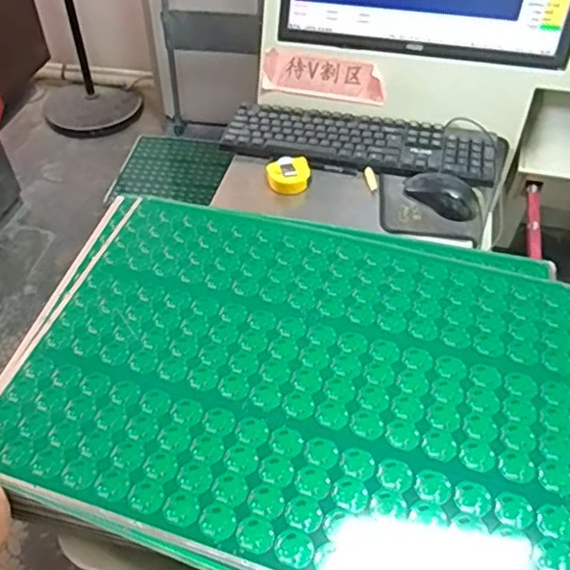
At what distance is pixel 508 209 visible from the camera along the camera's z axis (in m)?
1.062

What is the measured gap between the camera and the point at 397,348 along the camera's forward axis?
60.9cm

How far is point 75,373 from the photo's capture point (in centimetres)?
57.8

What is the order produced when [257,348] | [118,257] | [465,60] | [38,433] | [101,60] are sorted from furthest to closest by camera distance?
[101,60] > [465,60] > [118,257] > [257,348] > [38,433]

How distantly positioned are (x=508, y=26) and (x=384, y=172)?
0.276 m

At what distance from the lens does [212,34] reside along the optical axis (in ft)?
6.643

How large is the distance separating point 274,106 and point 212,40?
119.9cm

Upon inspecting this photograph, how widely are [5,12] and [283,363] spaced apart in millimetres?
1645

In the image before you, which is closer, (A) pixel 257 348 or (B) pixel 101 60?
(A) pixel 257 348

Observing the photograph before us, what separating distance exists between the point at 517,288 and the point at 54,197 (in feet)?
6.224

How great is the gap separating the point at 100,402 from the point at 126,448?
0.198 ft

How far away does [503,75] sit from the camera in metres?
0.916

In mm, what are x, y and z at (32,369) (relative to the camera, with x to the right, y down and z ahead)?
(-263, 88, 579)

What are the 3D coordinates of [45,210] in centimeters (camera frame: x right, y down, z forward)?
(-90.4, -27.7, 213.0)

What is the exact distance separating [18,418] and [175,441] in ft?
0.516

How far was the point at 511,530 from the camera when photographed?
19.15 inches

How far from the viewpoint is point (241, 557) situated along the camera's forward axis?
463 millimetres

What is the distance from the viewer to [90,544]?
526 millimetres

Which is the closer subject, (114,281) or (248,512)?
(248,512)

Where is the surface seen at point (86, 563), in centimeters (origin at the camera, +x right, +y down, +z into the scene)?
(-18.7, 26.3, 52.2)

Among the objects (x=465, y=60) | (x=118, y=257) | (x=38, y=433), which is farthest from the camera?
(x=465, y=60)

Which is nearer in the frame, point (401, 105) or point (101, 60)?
point (401, 105)

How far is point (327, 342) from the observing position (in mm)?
613
